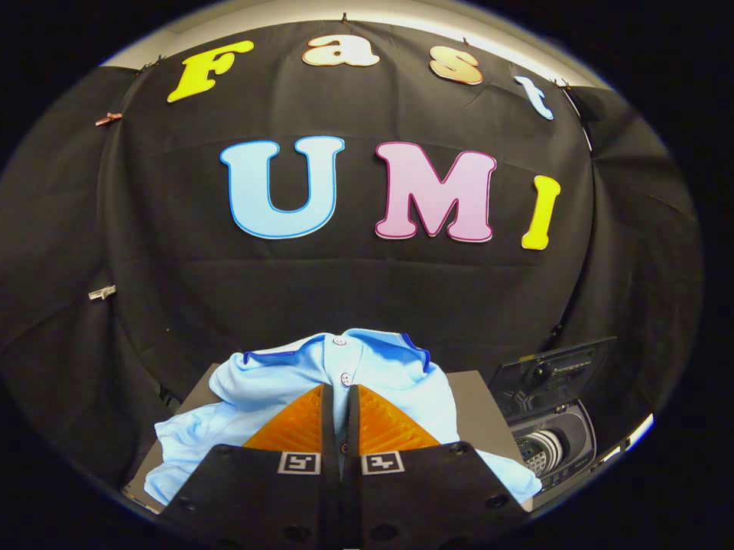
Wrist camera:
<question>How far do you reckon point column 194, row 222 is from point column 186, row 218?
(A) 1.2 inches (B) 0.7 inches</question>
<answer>A</answer>
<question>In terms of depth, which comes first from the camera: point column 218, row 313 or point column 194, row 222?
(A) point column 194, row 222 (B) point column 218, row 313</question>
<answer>A</answer>
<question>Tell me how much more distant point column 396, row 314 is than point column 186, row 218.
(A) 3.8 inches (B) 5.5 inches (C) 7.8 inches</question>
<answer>C</answer>
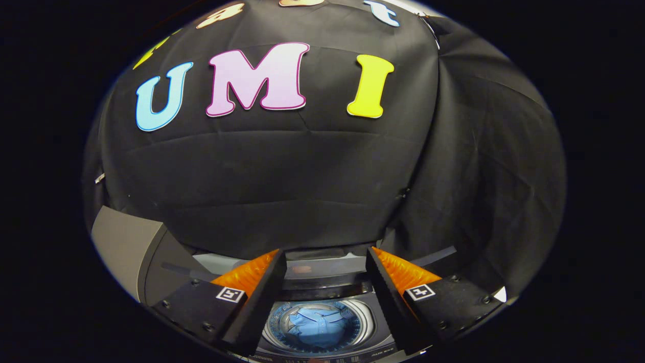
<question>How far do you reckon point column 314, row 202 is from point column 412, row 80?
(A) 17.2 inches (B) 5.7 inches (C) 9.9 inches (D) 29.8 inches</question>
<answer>D</answer>
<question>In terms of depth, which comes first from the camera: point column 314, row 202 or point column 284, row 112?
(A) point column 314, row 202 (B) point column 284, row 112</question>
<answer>B</answer>
